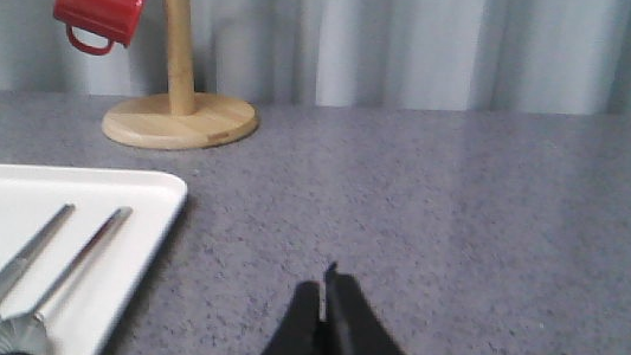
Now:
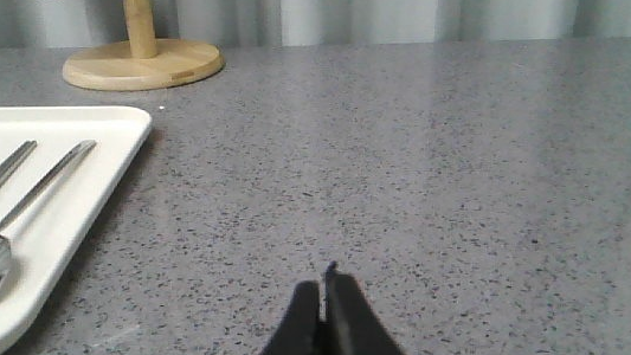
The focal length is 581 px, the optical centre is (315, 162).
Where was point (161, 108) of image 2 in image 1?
[196, 172]
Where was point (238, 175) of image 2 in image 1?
[268, 256]
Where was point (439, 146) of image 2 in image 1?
[470, 234]
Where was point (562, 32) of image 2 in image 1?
[597, 108]
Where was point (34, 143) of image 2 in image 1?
[73, 207]
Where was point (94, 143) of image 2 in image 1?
[130, 211]
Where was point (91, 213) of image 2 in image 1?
[125, 295]
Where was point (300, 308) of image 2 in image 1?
on the gripper
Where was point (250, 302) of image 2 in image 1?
out of view
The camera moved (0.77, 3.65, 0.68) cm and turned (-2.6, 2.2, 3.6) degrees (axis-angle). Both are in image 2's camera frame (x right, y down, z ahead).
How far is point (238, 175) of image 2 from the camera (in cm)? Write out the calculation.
In image 1: (268, 256)
Lens distortion: small
Corrected for the turn = (268, 256) rotated by (2.6, -2.2, -3.6) degrees = (251, 233)
Shift in y = 233 - 175 = 58 px
Pixels from centre = 233 - 162 = 71 px
Depth = (focal length · move down - pixels from centre · move ahead) / shift = (581 · 3.65 - 71 · 0.68) / 58 = (2120.65 - 48.28) / 58 = 2072.37 / 58 = 35.7 cm
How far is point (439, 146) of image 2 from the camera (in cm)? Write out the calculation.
In image 1: (470, 234)
Lens distortion: small
Corrected for the turn = (470, 234) rotated by (2.6, -2.2, -3.6) degrees = (449, 198)
Shift in y = 198 - 146 = 52 px
Pixels from centre = 198 - 162 = 36 px
Depth = (focal length · move down - pixels from centre · move ahead) / shift = (581 · 3.65 - 36 · 0.68) / 52 = (2120.65 - 24.48) / 52 = 2096.17 / 52 = 40.3 cm
